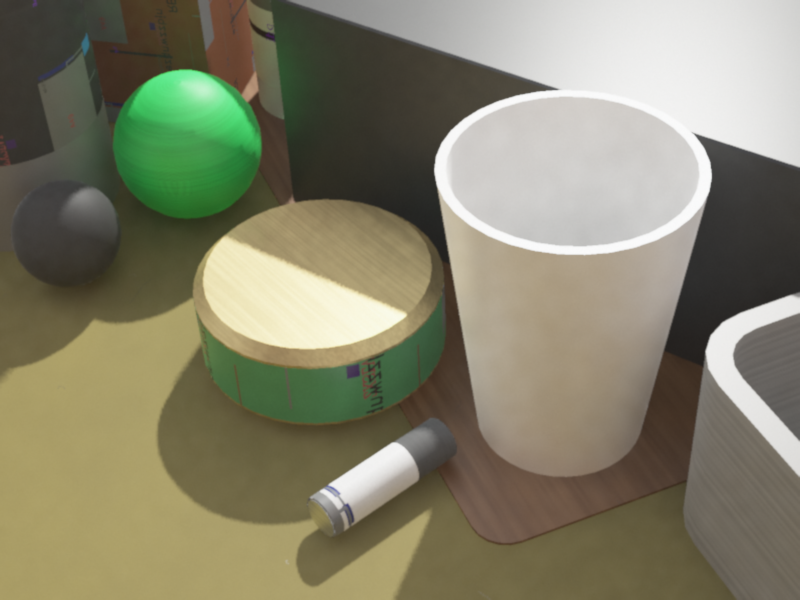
Given the battery near column 381, row 477 and the ball near column 187, row 144, the farther one from the lens is the ball.
The can near column 321, row 311 is at a depth of 0.459 m.
The camera sees the cup near column 562, row 306 at a depth of 0.387 m.
The distance between the lens and point column 360, row 471 is 0.434 m.
